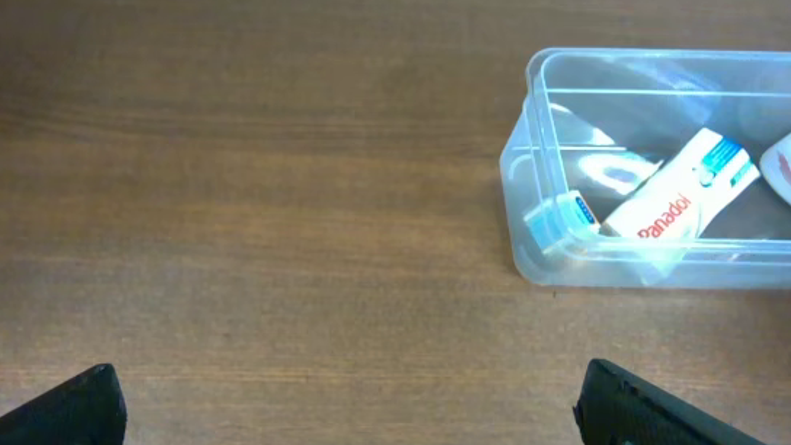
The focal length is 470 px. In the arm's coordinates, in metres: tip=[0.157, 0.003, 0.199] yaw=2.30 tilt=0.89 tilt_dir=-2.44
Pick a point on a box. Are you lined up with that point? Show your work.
Box: pixel (618, 105)
Where the gripper would land if lowered straight down: (340, 422)
Error right in the picture ≈ 0.192 m
Error up in the picture ≈ 0.208 m
Picture right, in the arm's axes = (cos(yaw), sin(yaw)) = (cos(2.30), sin(2.30)) = (-0.666, 0.746)
Picture up, in the arm's axes = (-sin(yaw), cos(yaw)) = (-0.746, -0.666)
Move = error right * picture right + error up * picture up = 0.192 * (-0.666, 0.746) + 0.208 * (-0.746, -0.666) = (-0.283, 0.005) m
Target = tip + move = (0.157, 0.003) + (-0.283, 0.005) = (-0.126, 0.008) m
Distance to move = sqrt((-0.283)^2 + 0.005^2) = 0.283 m
Lined up (within 0.02 m)? 0.283 >= 0.02, so no
